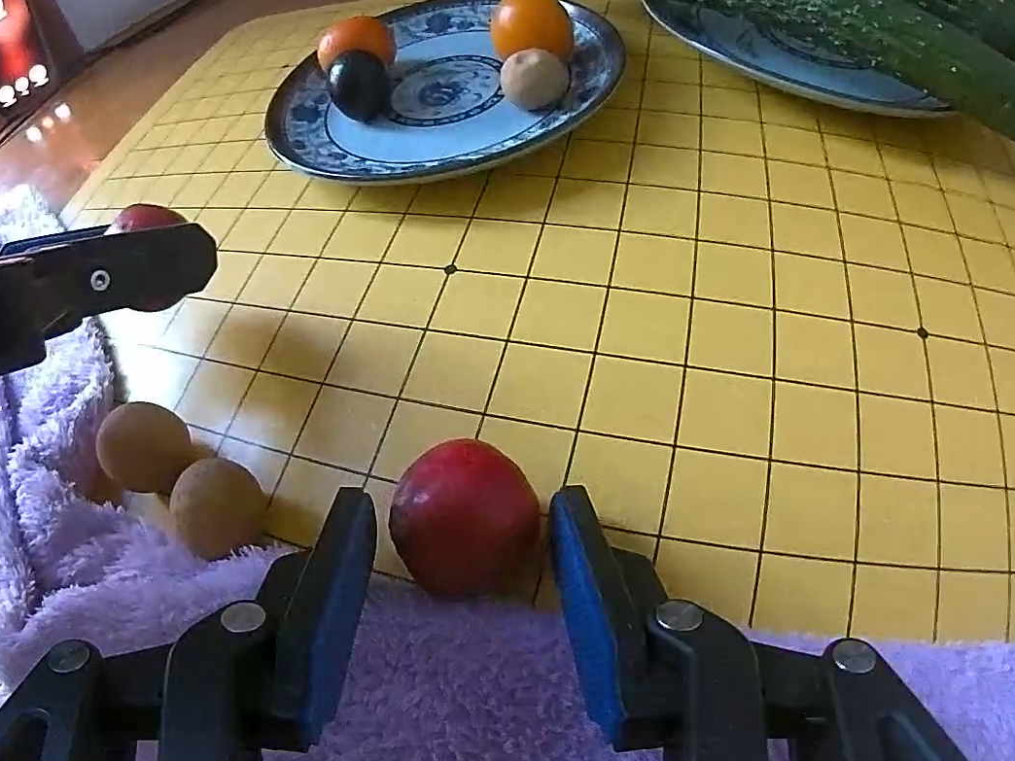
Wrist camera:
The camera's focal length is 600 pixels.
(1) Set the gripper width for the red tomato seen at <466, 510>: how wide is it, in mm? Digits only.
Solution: 29
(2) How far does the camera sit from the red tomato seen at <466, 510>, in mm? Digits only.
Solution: 105
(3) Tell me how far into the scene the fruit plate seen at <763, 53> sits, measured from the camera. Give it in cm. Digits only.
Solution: 20.8
